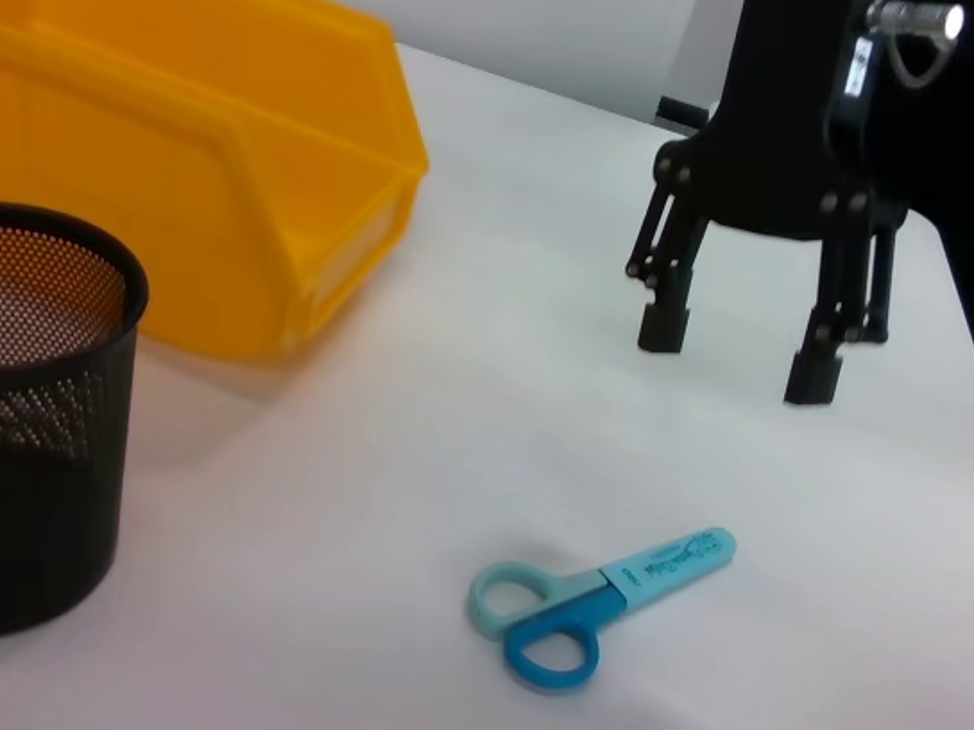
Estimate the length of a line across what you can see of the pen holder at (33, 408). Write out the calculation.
True size ≈ 12.4 cm
Edge pixels: (53, 212), (53, 618)
Apparent size = 618 - 212 = 406 px
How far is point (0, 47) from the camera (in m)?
0.395
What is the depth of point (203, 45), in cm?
51.9
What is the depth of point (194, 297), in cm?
43.6
